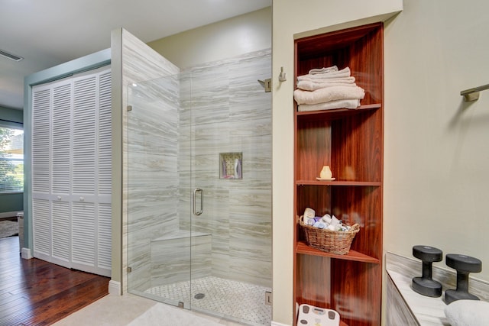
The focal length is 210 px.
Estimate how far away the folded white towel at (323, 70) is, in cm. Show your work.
Edges: (308, 72), (338, 68)
True size ≈ 20.0 cm
Size in the image = √((338 − 308)² + (72 − 68)²) = 30 px
Depth = focal length × true size / size in the image = 210 × 20.0 / 30 = 140.0 cm
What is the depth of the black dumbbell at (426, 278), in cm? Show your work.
Edges: (427, 245), (427, 296)
True size ≈ 24.3 cm
Size in the image = 296 − 245 = 51 px
Depth = focal length × true size / size in the image = 210 × 24.3 / 51 = 100.1 cm
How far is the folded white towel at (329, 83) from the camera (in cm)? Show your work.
Edges: (296, 86), (355, 82)
True size ≈ 37.2 cm
Size in the image = √((355 − 296)² + (86 − 82)²) = 59 px
Depth = focal length × true size / size in the image = 210 × 37.2 / 59 = 132.4 cm
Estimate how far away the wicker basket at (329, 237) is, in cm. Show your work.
Edges: (298, 221), (359, 229)
True size ≈ 38.6 cm
Size in the image = √((359 − 298)² + (229 − 221)²) = 62 px
Depth = focal length × true size / size in the image = 210 × 38.6 / 62 = 130.7 cm
